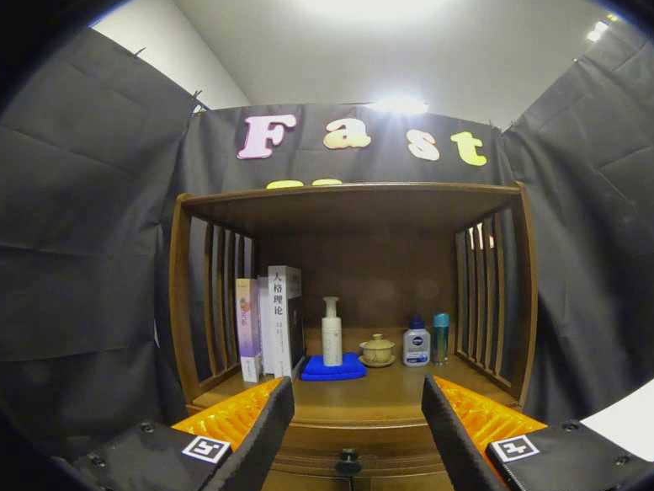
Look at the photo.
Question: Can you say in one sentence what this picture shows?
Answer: A gripper with two orange-padded fingers faces a wooden shelf holding books, bottles, a lidded cup and a folded blue cloth.

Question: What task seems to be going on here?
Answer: Probably handling items on a shelf

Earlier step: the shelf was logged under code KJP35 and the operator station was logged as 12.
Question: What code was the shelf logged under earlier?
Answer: The shelf was logged under code KJP35.

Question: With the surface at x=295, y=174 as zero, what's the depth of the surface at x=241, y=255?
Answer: approx. -383 millimetres

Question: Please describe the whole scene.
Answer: A wooden cabinet with slatted sides stands in front of dark fabric, with colorful letters spelling "Fast" above it. On its shelf are upright books, a pump bottle by a folded blue cloth, a lidded cup on a saucer, and two more bottles. Two black gripper fingers with orange pads reach in from the bottom of the view.

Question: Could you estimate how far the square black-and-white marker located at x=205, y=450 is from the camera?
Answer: approx. 55 millimetres

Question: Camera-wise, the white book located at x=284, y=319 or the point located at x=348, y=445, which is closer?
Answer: the point located at x=348, y=445

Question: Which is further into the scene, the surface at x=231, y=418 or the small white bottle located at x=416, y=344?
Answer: the small white bottle located at x=416, y=344

